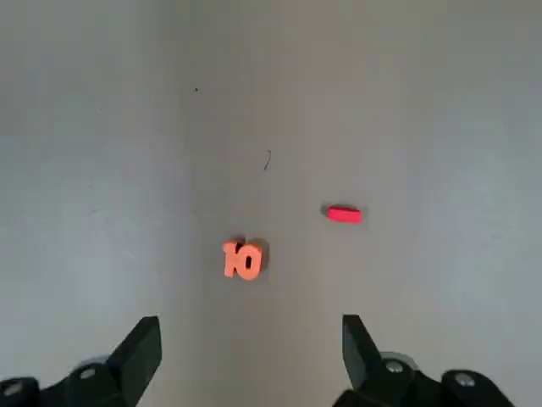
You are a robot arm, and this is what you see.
### how much up/down does the arm need to go, in the gripper frame, to face the small red block seen at (x=347, y=215) straight on
0.024 m up

### L/R offset to the small red block seen at (x=347, y=215) from the tips?
0.082 m right

### Estimate the camera's range to the small red block seen at (x=347, y=215).
~0.323 m

